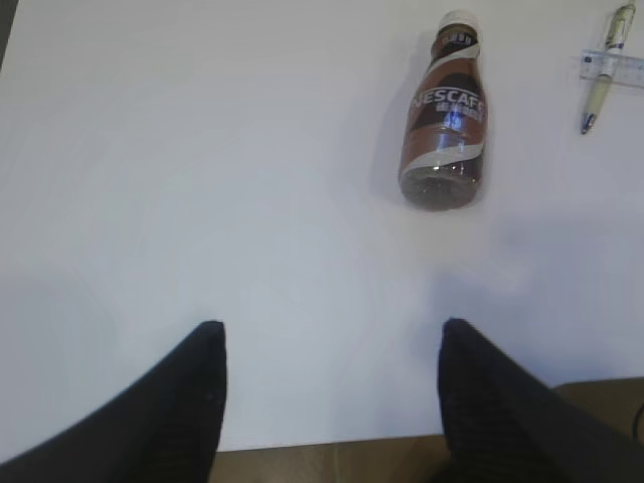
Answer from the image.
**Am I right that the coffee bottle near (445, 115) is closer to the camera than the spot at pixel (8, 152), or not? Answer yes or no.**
yes

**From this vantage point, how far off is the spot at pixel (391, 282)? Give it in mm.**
Looks like 358 millimeters.

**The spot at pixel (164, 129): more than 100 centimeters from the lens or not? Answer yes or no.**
no

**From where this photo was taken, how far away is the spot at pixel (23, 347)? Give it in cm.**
Somewhere near 36.3 centimeters.

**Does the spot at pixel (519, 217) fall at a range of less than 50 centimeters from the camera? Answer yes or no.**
yes

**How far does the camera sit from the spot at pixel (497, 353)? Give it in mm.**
99 millimeters.

